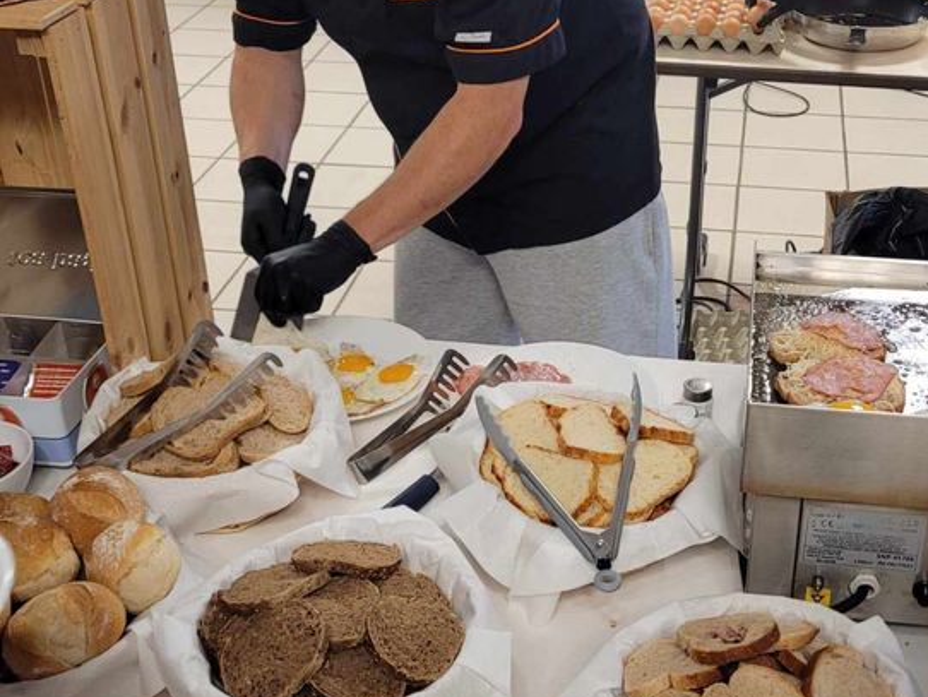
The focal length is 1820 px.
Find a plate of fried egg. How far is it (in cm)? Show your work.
Position in the image: (363, 360)
Edges: (261, 324), (425, 381)
Apparent size = sqrt((425 - 261)^2 + (381 - 324)^2) = 174 px
Physical size: about 20.0 cm
Depth = focal length * physical size / apparent size = 1820 * 20.0 / 174 = 209.2 cm
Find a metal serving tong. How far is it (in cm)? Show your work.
Position in the image: (559, 512)
Edges: (481, 398), (620, 581)
Apparent size = sqrt((620 - 481)^2 + (581 - 398)^2) = 230 px
Physical size: about 22.3 cm
Depth = focal length * physical size / apparent size = 1820 * 22.3 / 230 = 176.5 cm
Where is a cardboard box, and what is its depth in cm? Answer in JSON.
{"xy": [851, 197], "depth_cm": 332.9}
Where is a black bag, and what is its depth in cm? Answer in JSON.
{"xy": [918, 230], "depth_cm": 295.0}
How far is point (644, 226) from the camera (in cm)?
244.0
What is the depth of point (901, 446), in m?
1.667
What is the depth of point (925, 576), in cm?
174.4
